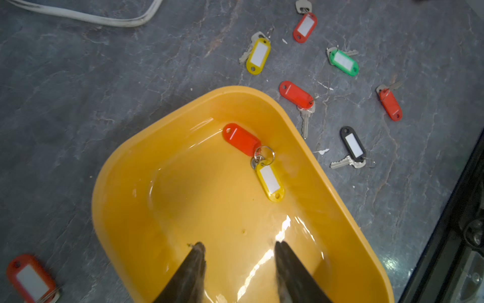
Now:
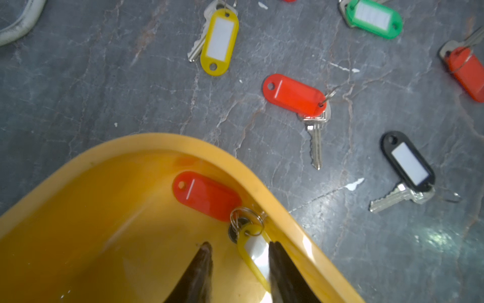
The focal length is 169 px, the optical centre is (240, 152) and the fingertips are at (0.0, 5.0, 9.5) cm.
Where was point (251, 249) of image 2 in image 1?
[263, 173]
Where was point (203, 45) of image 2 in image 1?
[249, 55]
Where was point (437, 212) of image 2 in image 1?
[366, 175]
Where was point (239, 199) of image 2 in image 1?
[260, 143]
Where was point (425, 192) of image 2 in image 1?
[360, 162]
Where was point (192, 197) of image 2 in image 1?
[233, 138]
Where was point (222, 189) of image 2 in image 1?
[251, 137]
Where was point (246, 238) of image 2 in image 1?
[261, 166]
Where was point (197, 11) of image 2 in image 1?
[246, 35]
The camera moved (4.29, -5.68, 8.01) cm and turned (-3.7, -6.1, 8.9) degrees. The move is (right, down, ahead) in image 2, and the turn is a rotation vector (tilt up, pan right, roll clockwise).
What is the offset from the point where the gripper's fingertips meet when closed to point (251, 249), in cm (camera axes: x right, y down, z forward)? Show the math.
In image 1: (263, 173)
Lens distortion: small
Corrected for the turn = (263, 173) rotated by (3.7, 6.1, -8.9) degrees = (284, 157)
Shift in y = 157 - 249 = -92 px
Pixels from centre = 157 - 152 = 5 px
Depth = (focal length · move down - pixels from centre · move ahead) / shift = (169 · (-5.68) - 5 · 8.01) / (-92) = (-959.92 - 40.05) / (-92) = -999.97 / (-92) = 10.9 cm
Right of the camera ≈ 0.7 cm
Down from the camera ≈ 5.8 cm
Offset = (right, down, depth) - fingertips = (0.7, 5.8, 10.9) - (0.0, 5.0, 9.5) = (0.7, 0.8, 1.4) cm
Between the fingers? maybe
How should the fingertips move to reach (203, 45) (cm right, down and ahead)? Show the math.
In image 1: (249, 55)
Lens distortion: small
Corrected for the turn = (249, 55) rotated by (3.7, 6.1, -8.9) degrees = (251, 38)
Shift in x = 251 - 203 = 48 px
Pixels from centre = 251 - 240 = 11 px
Depth = (focal length · move right - pixels from centre · move ahead) / shift = (169 · 4.29 - 11 · 8.01) / 48 = (725.01 - 88.11) / 48 = 636.9 / 48 = 13.3 cm
Right of the camera ≈ -2.9 cm
Down from the camera ≈ -7.9 cm
Offset = (right, down, depth) - fingertips = (-2.9, -7.9, 13.3) - (0.0, 5.0, 9.5) = (-2.9, -12.9, 3.8) cm
Between the fingers? no
